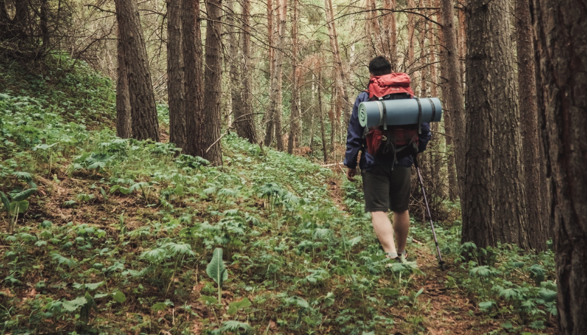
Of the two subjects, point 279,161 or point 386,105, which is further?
point 279,161

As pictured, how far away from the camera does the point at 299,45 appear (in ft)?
60.6

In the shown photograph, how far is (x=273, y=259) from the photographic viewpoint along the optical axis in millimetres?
3955

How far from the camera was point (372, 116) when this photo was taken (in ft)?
12.7

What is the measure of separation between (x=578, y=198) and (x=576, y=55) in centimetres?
65

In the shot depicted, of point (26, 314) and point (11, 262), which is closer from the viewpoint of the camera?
point (26, 314)

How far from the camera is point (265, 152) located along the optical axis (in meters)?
11.8

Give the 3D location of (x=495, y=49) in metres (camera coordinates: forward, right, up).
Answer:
(5.16, 2.80, 1.64)

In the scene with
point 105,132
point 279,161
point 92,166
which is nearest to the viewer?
point 92,166

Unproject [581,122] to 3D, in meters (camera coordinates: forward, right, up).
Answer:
(1.68, 1.30, 0.21)

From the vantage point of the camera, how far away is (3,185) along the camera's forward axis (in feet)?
13.5

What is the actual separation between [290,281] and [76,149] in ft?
14.5

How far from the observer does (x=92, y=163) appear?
5047 millimetres

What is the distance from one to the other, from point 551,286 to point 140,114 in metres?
7.59

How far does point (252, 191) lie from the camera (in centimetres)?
643

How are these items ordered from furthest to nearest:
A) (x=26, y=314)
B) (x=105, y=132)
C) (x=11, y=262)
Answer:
(x=105, y=132) > (x=11, y=262) > (x=26, y=314)

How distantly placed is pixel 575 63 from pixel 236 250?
347 centimetres

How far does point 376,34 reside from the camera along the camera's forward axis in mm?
13461

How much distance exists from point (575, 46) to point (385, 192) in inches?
106

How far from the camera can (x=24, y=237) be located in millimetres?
3346

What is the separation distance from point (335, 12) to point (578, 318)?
21.0m

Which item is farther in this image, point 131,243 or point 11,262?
point 131,243

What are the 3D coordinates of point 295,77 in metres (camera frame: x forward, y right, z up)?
(18.61, 0.12, 4.49)
